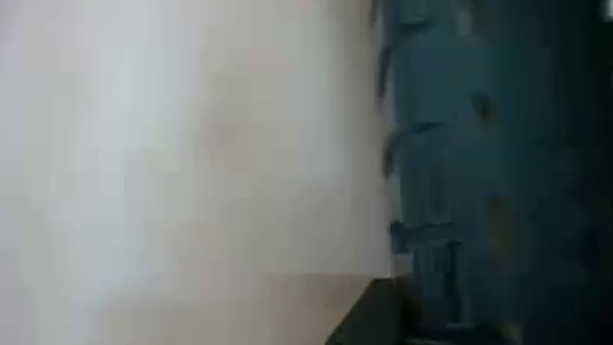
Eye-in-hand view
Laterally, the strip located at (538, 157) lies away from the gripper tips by three centimetres to the right.
